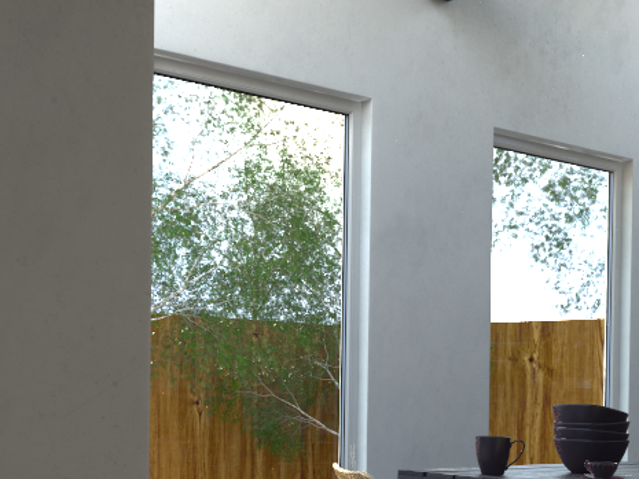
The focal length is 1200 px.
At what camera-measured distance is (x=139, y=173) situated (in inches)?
70.8

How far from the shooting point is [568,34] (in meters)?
5.48

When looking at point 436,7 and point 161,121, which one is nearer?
point 161,121

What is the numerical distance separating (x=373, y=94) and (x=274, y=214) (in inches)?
25.0

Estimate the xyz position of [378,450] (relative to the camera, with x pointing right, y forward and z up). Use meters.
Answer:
(0.22, 4.53, -0.80)

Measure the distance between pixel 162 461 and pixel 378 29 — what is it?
1.86m

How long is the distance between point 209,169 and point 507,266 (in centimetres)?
158

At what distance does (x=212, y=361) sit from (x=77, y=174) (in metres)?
2.49

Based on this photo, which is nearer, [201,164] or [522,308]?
[201,164]

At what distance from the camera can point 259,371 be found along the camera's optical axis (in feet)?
14.1

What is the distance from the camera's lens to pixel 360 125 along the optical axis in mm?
4685

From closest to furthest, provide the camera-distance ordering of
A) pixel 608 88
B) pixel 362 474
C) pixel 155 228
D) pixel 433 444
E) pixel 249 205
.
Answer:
1. pixel 362 474
2. pixel 155 228
3. pixel 249 205
4. pixel 433 444
5. pixel 608 88

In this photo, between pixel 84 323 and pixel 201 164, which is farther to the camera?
pixel 201 164

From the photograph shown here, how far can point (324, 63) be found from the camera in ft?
14.8

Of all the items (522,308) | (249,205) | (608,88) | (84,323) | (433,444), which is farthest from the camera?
(608,88)

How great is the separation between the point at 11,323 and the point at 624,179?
4548 mm

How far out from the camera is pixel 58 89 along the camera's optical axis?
1.72 meters

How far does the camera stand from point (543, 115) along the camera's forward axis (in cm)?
533

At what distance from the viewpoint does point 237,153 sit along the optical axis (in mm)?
4324

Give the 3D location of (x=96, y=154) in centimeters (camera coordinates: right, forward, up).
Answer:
(-32, 175, 12)

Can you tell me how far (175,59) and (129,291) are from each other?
97.8 inches

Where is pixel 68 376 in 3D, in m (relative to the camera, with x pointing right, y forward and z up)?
(-0.36, 1.69, -0.19)

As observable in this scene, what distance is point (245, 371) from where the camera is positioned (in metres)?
4.26
